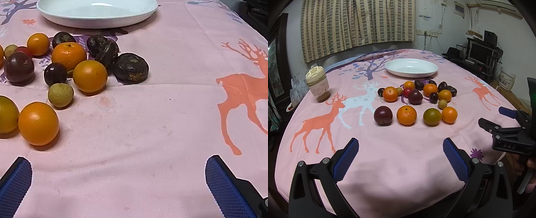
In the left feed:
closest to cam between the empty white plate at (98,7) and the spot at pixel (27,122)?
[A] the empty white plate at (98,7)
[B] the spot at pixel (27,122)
B
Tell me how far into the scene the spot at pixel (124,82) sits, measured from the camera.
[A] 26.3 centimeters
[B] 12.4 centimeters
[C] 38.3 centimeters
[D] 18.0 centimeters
A
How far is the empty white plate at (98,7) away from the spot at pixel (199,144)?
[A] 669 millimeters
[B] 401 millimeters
B
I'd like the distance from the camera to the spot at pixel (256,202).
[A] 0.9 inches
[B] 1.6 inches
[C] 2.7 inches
C
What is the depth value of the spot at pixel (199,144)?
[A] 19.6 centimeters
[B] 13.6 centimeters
A
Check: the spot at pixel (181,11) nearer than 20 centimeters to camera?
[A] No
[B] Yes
A
